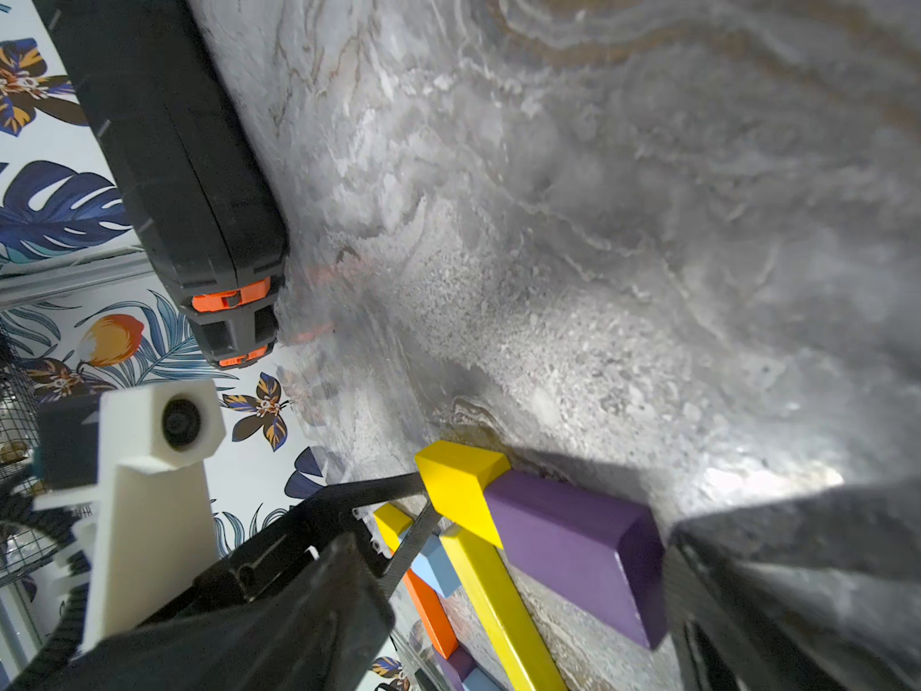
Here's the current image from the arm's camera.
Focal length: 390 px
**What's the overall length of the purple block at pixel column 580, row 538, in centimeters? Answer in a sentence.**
The overall length of the purple block at pixel column 580, row 538 works out to 6 centimeters.

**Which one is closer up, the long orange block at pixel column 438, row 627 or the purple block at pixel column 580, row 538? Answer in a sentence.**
Of the long orange block at pixel column 438, row 627 and the purple block at pixel column 580, row 538, the camera is closer to the purple block.

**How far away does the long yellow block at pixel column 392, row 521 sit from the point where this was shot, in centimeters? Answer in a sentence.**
From the lens, the long yellow block at pixel column 392, row 521 is about 31 centimeters away.

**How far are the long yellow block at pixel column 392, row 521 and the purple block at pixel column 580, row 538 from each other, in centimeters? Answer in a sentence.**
As the crow flies, the long yellow block at pixel column 392, row 521 to the purple block at pixel column 580, row 538 is 25 centimeters.

